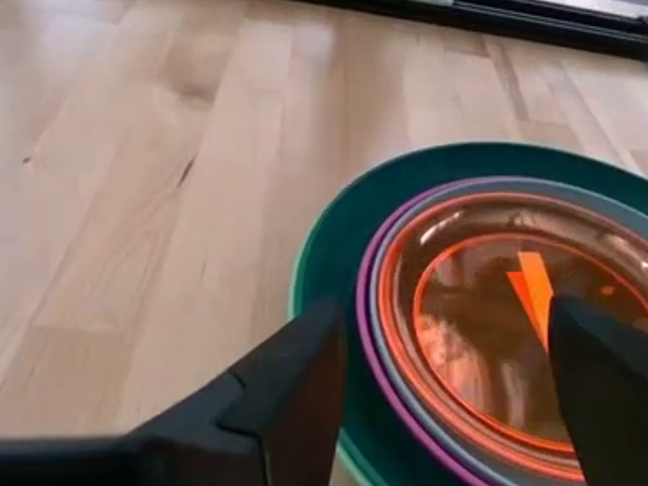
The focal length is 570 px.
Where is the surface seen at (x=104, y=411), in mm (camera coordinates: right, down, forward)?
(-86, 67, 239)

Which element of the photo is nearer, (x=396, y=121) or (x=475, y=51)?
(x=396, y=121)

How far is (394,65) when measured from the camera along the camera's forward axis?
48.9 cm

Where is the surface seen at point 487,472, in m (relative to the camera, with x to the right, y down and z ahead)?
(0.056, 0.079, 0.191)

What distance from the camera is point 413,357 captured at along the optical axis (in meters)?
0.227

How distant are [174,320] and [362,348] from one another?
9.6cm

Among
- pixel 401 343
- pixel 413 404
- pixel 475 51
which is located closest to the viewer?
pixel 413 404

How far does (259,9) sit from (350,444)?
44.5cm

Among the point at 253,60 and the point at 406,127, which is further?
the point at 253,60

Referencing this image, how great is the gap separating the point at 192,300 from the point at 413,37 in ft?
1.208

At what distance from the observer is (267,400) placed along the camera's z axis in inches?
2.71

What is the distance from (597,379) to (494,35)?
21.84 inches

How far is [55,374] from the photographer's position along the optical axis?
0.249 meters

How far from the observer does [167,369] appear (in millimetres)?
255

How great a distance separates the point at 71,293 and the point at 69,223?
5.0 cm

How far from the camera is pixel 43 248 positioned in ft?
0.980

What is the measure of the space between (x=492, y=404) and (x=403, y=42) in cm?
39.4

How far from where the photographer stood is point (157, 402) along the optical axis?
24.3 centimetres

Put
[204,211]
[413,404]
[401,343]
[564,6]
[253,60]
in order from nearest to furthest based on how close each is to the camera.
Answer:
1. [413,404]
2. [401,343]
3. [204,211]
4. [253,60]
5. [564,6]

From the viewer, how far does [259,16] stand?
524mm

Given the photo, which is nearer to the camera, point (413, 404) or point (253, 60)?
point (413, 404)

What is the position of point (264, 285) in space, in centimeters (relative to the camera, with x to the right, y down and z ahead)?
(-2.9, 2.1, 29.6)

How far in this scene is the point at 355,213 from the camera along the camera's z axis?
28.1 cm
